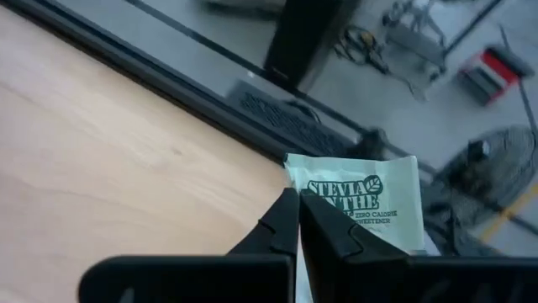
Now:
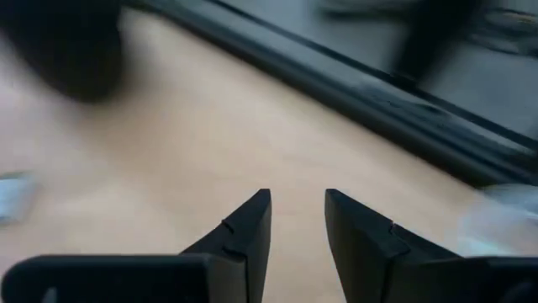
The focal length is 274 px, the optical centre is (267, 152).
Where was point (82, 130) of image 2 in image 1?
out of view
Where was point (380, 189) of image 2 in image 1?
[238, 192]
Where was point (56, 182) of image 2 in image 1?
out of view
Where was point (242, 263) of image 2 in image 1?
on the gripper
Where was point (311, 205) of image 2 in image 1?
[167, 216]
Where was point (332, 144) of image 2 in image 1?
[192, 148]
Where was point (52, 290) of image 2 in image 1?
on the gripper
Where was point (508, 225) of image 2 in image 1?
hidden
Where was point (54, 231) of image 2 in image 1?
out of view
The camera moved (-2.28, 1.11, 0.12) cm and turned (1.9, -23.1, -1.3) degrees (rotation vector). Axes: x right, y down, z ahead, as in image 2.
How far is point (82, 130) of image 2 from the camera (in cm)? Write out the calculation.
In image 1: out of view, so can't triangulate
Depth by eye ≈ 23.1 cm
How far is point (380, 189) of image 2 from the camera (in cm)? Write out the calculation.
In image 1: (238, 192)
Lens distortion: small
With the camera's turn undone = (238, 192) rotated by (-1.9, 23.1, 1.3) degrees = (350, 204)
Shift in x = 350 - 380 = -30 px
Pixels from centre = 350 - 267 = 83 px
Depth = (focal length · move right - pixels from centre · move ahead) / shift = (274 · (-2.28) - 83 · 0.12) / (-30) = (-624.72 - 9.96) / (-30) = -634.68 / (-30) = 21.2 cm
